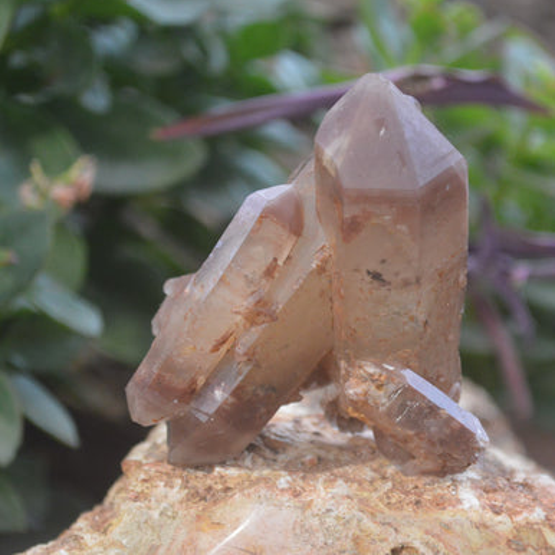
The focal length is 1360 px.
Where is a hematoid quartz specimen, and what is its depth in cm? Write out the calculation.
Location: (328, 299)
Edges: (202, 463), (446, 141)
Apparent span = √((446 - 202)² + (463 - 141)²) = 404 px
Real span ≈ 10.2 cm
Depth = focal length · real span / apparent span = 1360 · 10.2 / 404 = 34.3 cm
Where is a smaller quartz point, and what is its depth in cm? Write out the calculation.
Location: (216, 305)
Edges: (135, 420), (294, 190)
Apparent span = √((294 - 135)² + (420 - 190)²) = 280 px
Real span ≈ 7.0 cm
Depth = focal length · real span / apparent span = 1360 · 7.0 / 280 = 34.0 cm
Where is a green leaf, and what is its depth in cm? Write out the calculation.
Location: (134, 147)
Edges: (61, 111), (194, 171)
Apparent span = √((194 - 61)² + (171 - 111)²) = 146 px
Real span ≈ 5.5 cm
Depth = focal length · real span / apparent span = 1360 · 5.5 / 146 = 51.2 cm
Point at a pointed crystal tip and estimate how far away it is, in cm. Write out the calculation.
Location: (381, 140)
Edges: (325, 117), (460, 161)
Apparent span = √((460 - 325)² + (161 - 117)²) = 142 px
Real span ≈ 3.4 cm
Depth = focal length · real span / apparent span = 1360 · 3.4 / 142 = 32.6 cm
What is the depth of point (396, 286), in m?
0.33
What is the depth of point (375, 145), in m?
0.33
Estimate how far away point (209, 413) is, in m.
0.35
